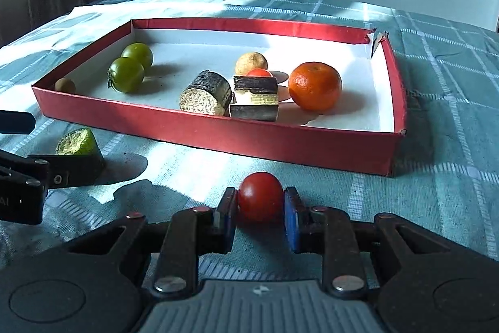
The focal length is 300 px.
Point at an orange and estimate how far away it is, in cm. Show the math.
Location: (313, 84)
Edges: (288, 82), (341, 91)
Span in pixels = √((341 - 288)² + (91 - 82)²) = 54 px
Physical span ≈ 4.3 cm
Distance = focal length · physical span / span in pixels = 300 · 4.3 / 54 = 23.9 cm
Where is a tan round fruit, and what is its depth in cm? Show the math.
Location: (248, 61)
Edges: (235, 67), (265, 58)
Span in pixels = √((265 - 235)² + (67 - 58)²) = 31 px
Physical span ≈ 2.8 cm
Distance = focal length · physical span / span in pixels = 300 · 2.8 / 31 = 27.1 cm
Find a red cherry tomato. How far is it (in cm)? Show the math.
Location: (259, 191)
Edges: (260, 171), (260, 222)
Span in pixels = 222 - 171 = 51 px
Physical span ≈ 2.3 cm
Distance = focal length · physical span / span in pixels = 300 · 2.3 / 51 = 13.5 cm
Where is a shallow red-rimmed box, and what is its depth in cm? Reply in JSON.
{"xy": [367, 142], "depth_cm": 17.1}
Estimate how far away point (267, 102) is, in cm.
21.7
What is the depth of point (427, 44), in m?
0.381
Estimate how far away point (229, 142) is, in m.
0.198
